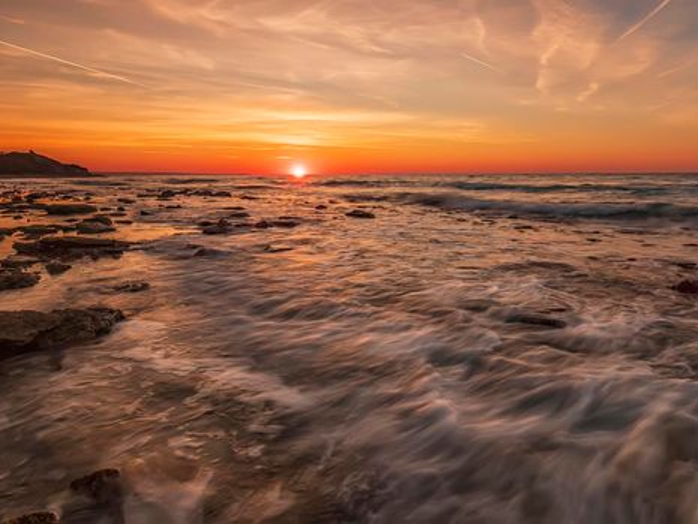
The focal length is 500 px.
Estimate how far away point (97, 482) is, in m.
3.307
